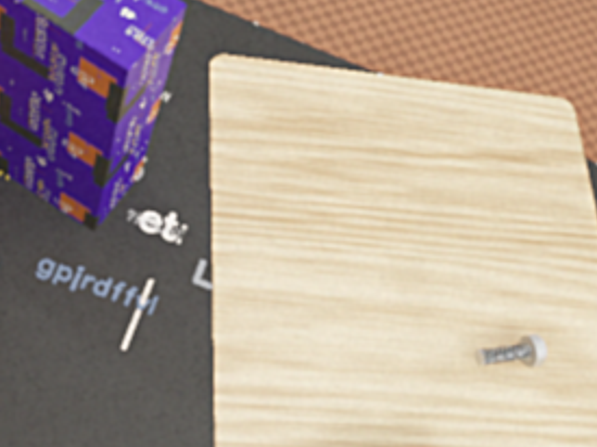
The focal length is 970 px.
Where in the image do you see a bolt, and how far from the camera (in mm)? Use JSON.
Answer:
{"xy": [522, 352], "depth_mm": 680}

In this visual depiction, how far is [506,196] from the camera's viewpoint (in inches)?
30.08

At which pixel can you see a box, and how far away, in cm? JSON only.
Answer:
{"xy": [70, 68], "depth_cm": 52.1}

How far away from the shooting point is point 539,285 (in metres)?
0.732

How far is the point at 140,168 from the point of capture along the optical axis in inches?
26.26

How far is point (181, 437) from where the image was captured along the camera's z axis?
597 mm
